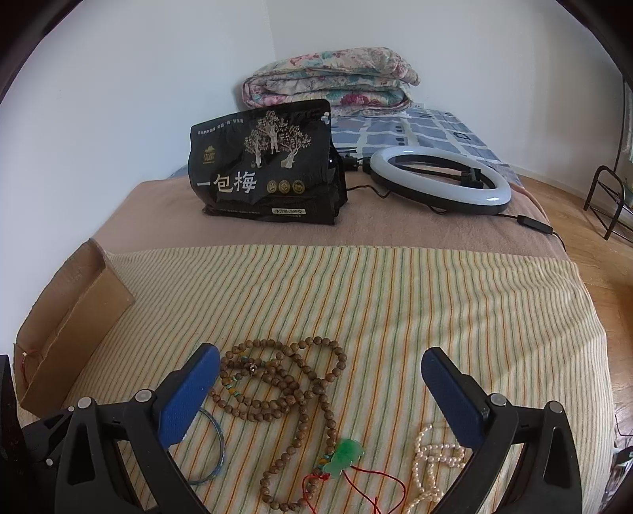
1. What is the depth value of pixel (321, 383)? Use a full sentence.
Looking through the camera, pixel (321, 383) is about 16.1 cm away.
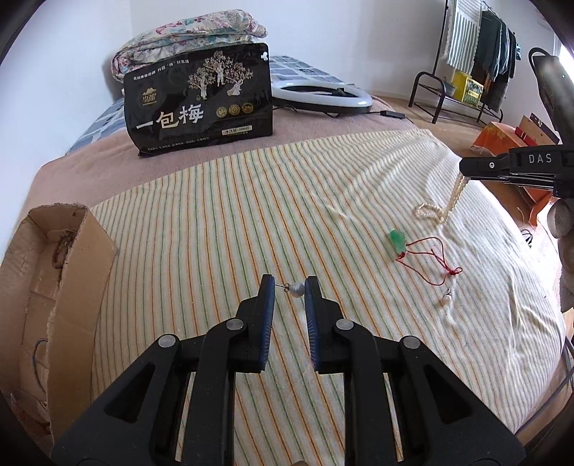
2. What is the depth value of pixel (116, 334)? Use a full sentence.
Looking through the camera, pixel (116, 334) is about 13.1 cm away.
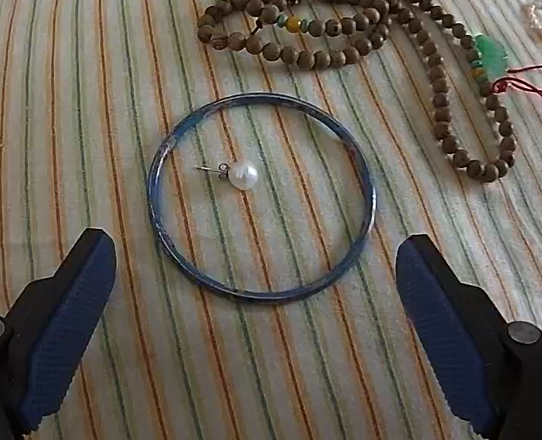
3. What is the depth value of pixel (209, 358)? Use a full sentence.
Looking through the camera, pixel (209, 358) is about 12.3 cm away.
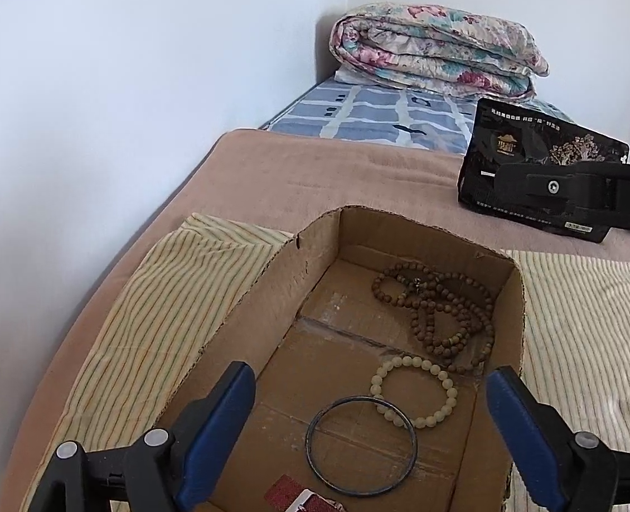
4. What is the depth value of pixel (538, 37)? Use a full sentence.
Looking through the camera, pixel (538, 37) is about 110.8 cm away.
